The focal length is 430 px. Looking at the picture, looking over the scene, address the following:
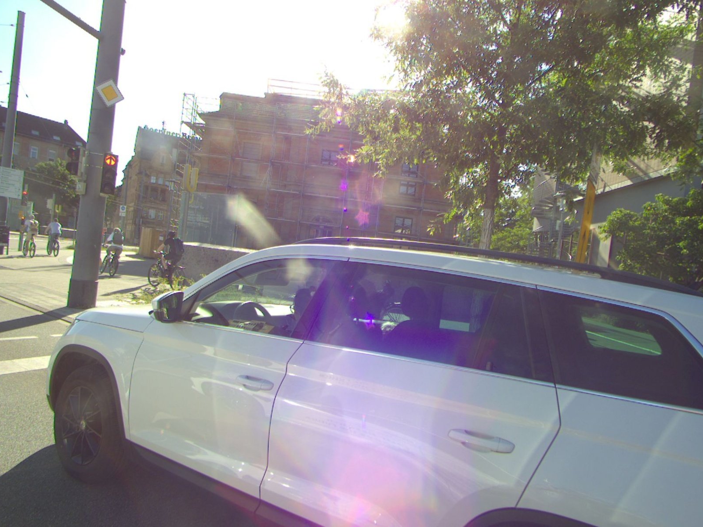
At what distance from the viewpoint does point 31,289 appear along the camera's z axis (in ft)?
35.9

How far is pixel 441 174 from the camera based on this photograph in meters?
4.88

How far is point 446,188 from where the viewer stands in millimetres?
5045

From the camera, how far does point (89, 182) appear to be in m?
8.86

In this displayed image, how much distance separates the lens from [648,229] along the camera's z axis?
66.6 ft

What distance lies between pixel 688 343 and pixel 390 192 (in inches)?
1279

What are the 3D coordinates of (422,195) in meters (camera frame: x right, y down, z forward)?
(5.39, -4.94, 33.07)

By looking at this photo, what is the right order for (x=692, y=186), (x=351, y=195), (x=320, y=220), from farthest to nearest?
(x=320, y=220) → (x=351, y=195) → (x=692, y=186)

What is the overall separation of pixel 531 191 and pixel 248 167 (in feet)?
100

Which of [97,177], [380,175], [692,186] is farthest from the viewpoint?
[97,177]

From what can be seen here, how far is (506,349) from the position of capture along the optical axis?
295 cm

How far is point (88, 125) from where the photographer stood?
8887 mm

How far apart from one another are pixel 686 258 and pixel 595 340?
23028 millimetres

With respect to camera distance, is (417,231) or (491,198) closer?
(491,198)

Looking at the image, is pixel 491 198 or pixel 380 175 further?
pixel 380 175

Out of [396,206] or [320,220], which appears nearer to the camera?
[396,206]

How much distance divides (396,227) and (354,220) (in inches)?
133

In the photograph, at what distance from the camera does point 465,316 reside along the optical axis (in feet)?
5.89

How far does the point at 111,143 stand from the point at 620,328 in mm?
9860

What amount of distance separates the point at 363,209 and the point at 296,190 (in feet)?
17.3

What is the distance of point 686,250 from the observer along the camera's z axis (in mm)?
19222

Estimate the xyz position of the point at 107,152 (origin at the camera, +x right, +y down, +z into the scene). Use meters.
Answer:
(-5.06, -2.21, 9.02)

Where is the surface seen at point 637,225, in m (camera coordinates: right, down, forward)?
(13.53, -1.73, 20.70)
